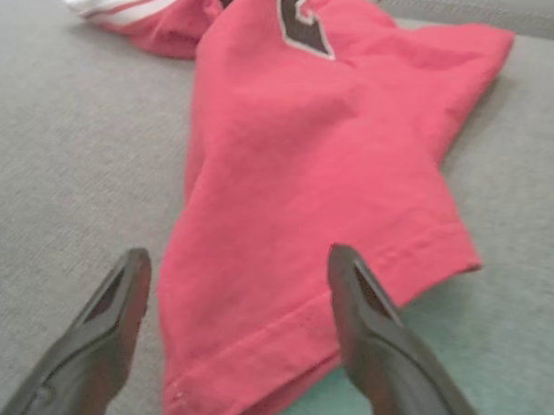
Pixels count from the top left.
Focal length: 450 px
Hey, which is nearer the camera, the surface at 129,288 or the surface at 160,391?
the surface at 129,288

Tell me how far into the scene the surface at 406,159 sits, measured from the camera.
17.0 cm

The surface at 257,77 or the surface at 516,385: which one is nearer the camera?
the surface at 516,385

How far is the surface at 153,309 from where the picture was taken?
15.8 cm

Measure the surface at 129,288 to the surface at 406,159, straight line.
11.6 cm

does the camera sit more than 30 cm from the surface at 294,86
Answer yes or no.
no

